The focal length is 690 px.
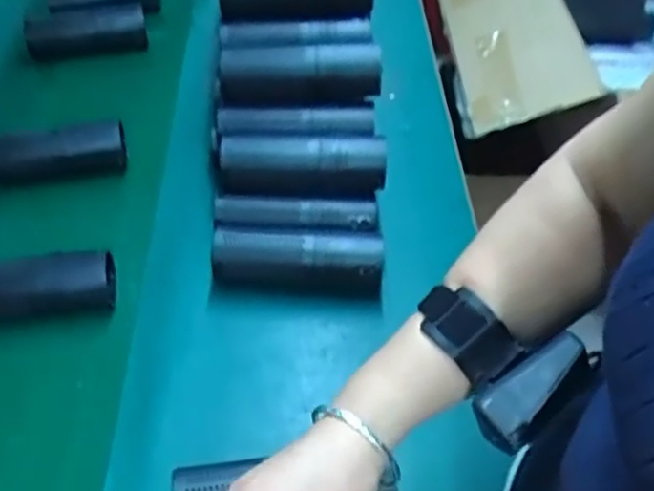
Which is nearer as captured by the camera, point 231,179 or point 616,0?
point 231,179

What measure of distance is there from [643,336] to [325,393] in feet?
1.337

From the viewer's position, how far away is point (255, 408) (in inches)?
23.36

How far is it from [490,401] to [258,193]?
0.389 meters

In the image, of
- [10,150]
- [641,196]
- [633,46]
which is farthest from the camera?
[633,46]

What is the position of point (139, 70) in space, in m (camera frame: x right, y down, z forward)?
(-0.302, -0.282, 1.107)

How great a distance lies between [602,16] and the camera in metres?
1.380

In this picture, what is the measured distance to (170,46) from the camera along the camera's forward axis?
1.076 meters

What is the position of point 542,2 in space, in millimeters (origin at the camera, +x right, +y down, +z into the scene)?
(432, -487, 1417)

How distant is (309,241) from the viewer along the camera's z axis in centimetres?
66.3

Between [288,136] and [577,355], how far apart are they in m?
0.392

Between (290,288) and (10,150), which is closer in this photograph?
(290,288)

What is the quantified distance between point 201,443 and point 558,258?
350mm

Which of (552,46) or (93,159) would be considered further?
(552,46)

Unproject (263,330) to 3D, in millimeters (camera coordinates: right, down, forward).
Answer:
(-61, 80, 649)

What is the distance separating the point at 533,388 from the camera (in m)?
0.368

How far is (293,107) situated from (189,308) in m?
0.230

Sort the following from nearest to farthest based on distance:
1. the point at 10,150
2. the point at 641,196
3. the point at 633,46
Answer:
1. the point at 641,196
2. the point at 10,150
3. the point at 633,46

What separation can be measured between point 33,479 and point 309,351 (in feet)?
0.876

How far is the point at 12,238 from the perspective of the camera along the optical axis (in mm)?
783

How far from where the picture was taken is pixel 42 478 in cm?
59.4

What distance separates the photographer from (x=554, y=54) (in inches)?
52.47

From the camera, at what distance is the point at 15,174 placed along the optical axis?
791 millimetres
